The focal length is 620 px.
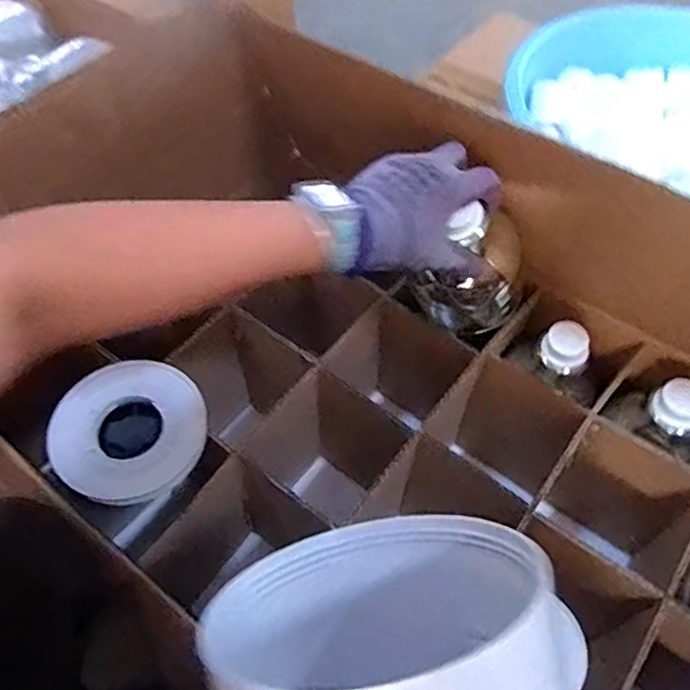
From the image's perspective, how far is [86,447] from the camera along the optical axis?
0.507 meters

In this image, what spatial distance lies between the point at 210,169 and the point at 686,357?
50.9cm

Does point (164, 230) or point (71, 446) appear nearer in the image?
point (164, 230)

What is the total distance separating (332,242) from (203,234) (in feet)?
0.289

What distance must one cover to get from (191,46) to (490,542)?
455 mm

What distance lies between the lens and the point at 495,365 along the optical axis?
0.603m

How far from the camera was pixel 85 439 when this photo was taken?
0.509m

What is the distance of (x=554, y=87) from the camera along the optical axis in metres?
0.667

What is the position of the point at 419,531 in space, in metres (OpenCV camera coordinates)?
(0.035, 0.087, 0.290)

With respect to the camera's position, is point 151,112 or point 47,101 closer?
point 47,101

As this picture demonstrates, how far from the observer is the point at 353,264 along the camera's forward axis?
0.433 m

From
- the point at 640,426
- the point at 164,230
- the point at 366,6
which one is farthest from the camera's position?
the point at 366,6

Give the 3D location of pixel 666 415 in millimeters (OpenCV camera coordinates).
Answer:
(290, 64, 560)

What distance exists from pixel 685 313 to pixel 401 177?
0.948 feet

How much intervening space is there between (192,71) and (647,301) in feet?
1.477

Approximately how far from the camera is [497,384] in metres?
0.613

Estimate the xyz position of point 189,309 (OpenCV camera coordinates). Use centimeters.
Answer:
(-9.9, -2.3, 39.4)

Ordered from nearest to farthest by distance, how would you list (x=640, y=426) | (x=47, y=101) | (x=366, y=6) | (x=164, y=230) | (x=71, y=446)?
1. (x=164, y=230)
2. (x=47, y=101)
3. (x=71, y=446)
4. (x=640, y=426)
5. (x=366, y=6)

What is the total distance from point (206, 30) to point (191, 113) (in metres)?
0.079

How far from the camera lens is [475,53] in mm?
883

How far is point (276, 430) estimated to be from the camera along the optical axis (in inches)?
22.47

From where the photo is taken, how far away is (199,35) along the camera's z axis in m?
0.513

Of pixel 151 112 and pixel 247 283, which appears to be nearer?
pixel 247 283
